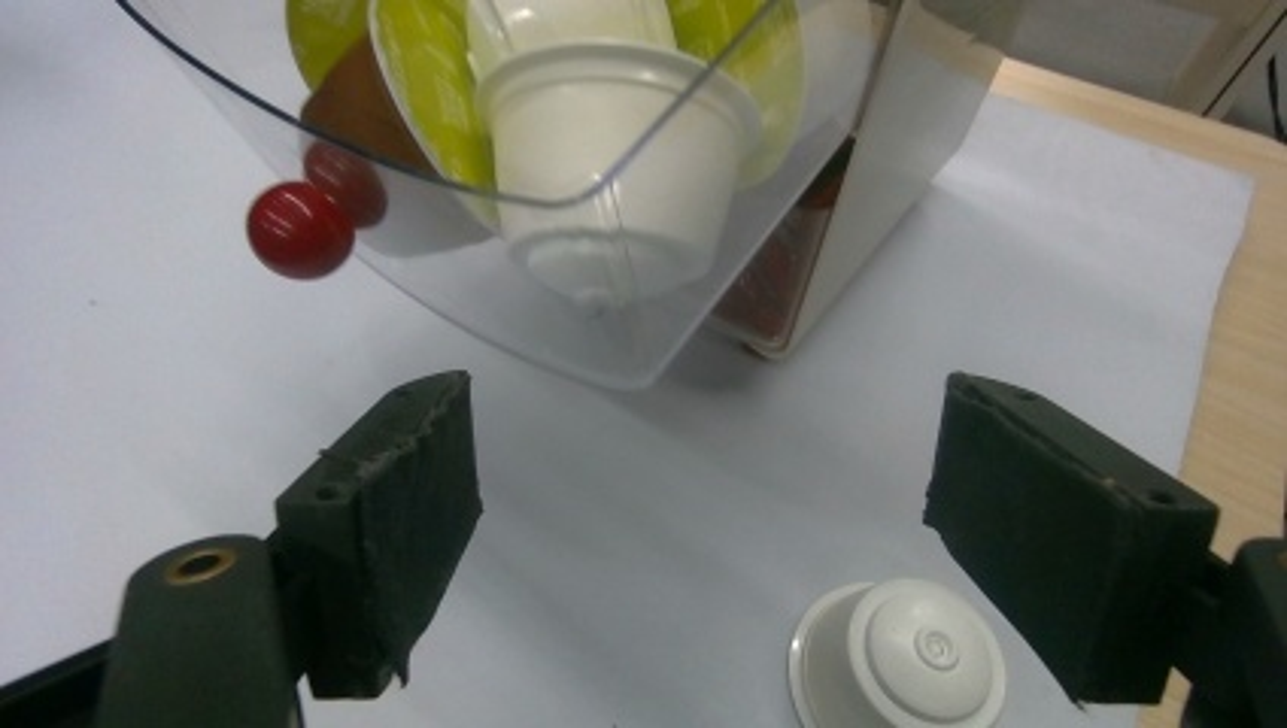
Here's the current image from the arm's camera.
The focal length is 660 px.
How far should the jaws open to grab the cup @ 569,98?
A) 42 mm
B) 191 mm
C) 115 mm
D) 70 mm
A
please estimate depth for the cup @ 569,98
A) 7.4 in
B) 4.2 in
B
